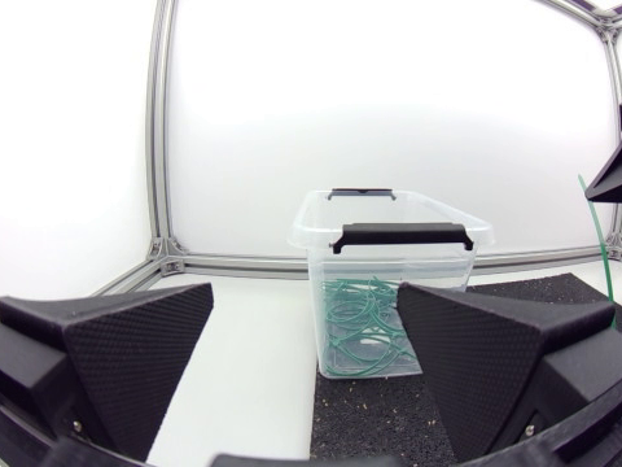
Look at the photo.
please estimate depth for the spot at (x=246, y=78)
Answer in inches. Tell me briefly.
I'd say 22.0 inches.
Compared with the spot at (x=415, y=227), is the spot at (x=274, y=411) farther from the camera? Reply YES or NO.
YES
I'm trying to tell which is farther from the camera, the spot at (x=397, y=362) or the spot at (x=323, y=14). Tell me briefly.
My answer is the spot at (x=323, y=14).
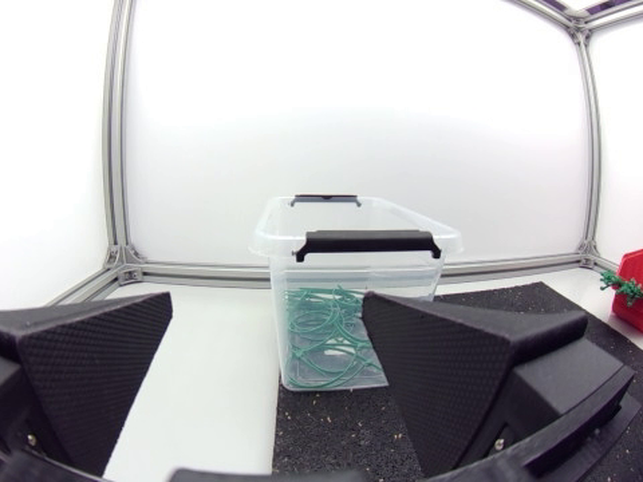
please estimate depth for the spot at (x=176, y=350)
Answer in inches. Tell me briefly.
I'd say 14.4 inches.
Compared with the spot at (x=370, y=236), is the spot at (x=196, y=265) farther from the camera? Reply YES or NO.
YES
I'm trying to tell which is farther from the camera, the spot at (x=319, y=409) or the spot at (x=161, y=32). Tell me briefly.
My answer is the spot at (x=161, y=32).
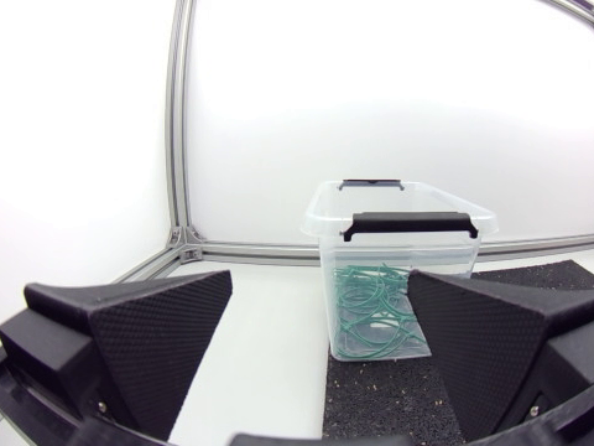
please estimate depth for the spot at (x=297, y=65)
Answer in inches. Tell me briefly.
I'd say 21.7 inches.
Compared with the spot at (x=104, y=161), is the spot at (x=236, y=216) farther from the camera? Reply YES or NO.
YES
I'm trying to tell which is farther from the camera, the spot at (x=516, y=249) or the spot at (x=286, y=426). Tell me briefly.
My answer is the spot at (x=516, y=249).
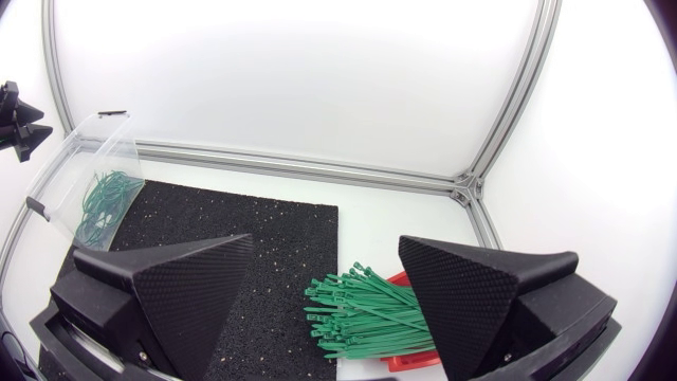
please estimate depth for the spot at (x=346, y=177)
Answer in inches. Tell me briefly.
I'd say 22.3 inches.
Compared with the spot at (x=154, y=157), is the spot at (x=510, y=319) farther from the camera? Reply YES or NO.
NO
